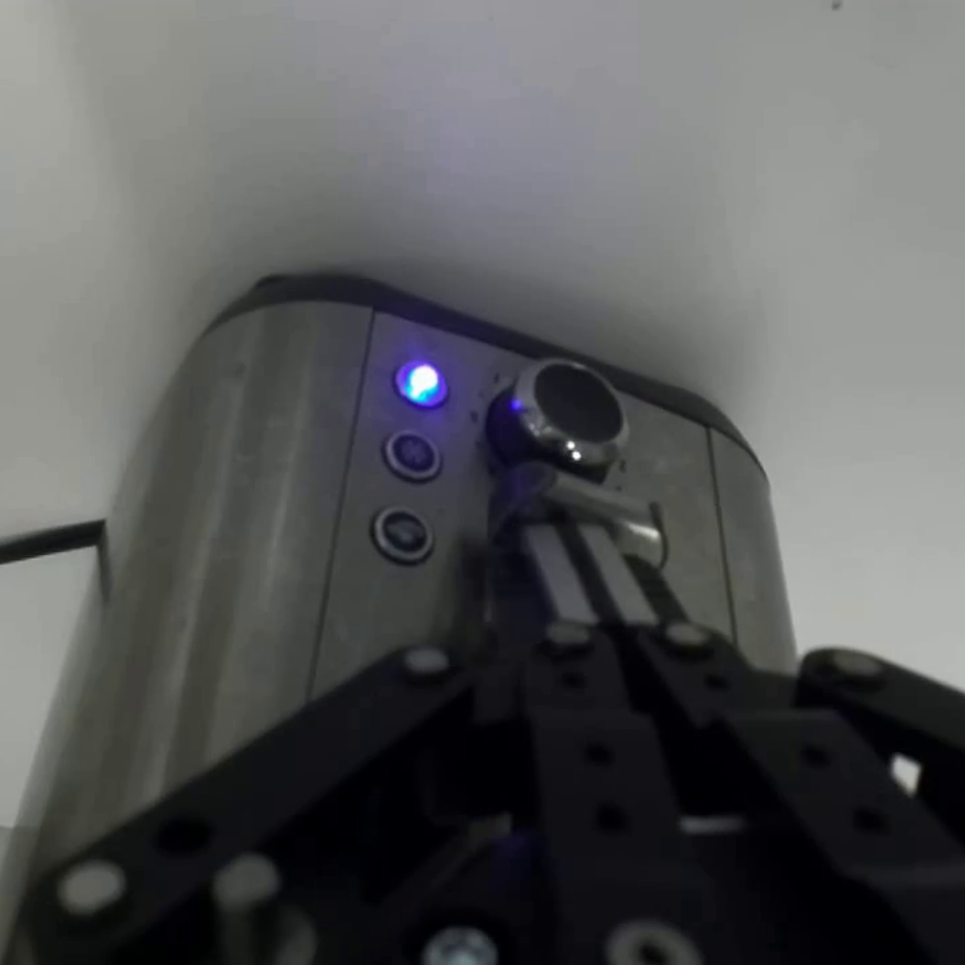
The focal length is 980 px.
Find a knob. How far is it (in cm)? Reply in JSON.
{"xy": [579, 406], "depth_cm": 19.4}
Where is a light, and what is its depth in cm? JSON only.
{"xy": [424, 383], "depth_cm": 20.2}
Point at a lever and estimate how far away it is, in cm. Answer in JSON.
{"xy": [595, 508], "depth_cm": 17.7}
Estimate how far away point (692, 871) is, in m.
0.08
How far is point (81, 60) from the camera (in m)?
0.20
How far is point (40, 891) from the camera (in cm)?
8.5
